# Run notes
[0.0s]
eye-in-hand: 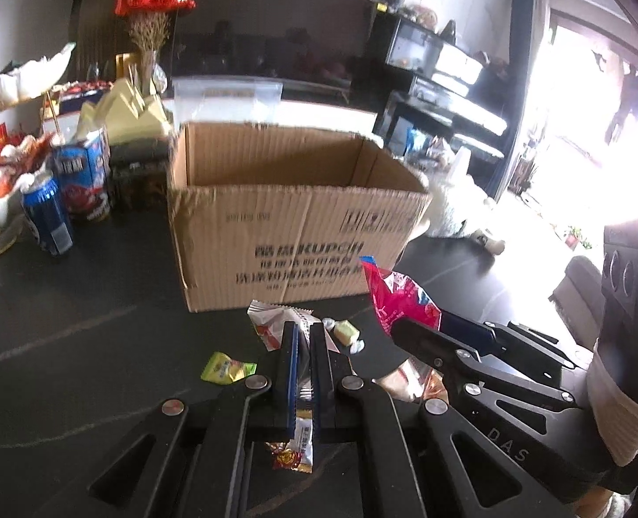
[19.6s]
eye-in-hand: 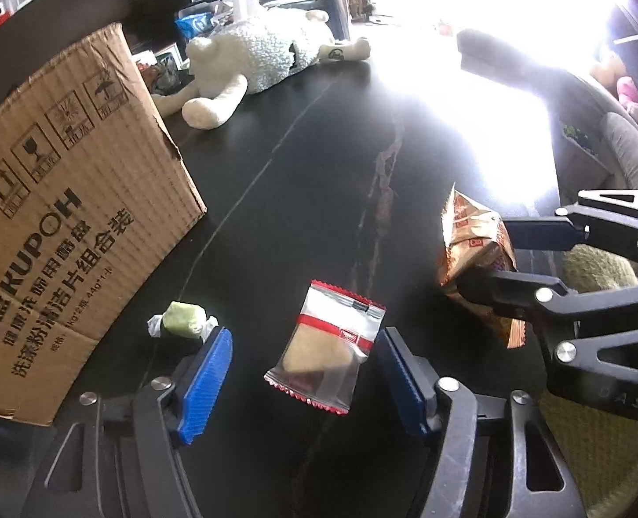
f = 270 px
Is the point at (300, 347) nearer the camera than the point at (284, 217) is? yep
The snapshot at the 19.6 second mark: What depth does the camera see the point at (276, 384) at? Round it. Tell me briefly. 12 cm.
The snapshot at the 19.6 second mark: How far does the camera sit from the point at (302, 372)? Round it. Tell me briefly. 12 cm, roughly.
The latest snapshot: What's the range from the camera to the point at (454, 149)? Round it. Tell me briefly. Maybe 21 cm.
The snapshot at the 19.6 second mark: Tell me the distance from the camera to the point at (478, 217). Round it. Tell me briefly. 11 cm, roughly.
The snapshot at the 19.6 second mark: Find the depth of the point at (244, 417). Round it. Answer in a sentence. It's roughly 12 cm from the lens.
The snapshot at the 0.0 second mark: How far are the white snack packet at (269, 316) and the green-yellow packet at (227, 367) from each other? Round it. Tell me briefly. Approximately 13 cm.
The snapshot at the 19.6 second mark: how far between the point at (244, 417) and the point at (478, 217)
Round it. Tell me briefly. Approximately 15 cm.
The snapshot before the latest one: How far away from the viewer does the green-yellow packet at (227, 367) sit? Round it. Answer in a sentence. It's about 22 cm away.
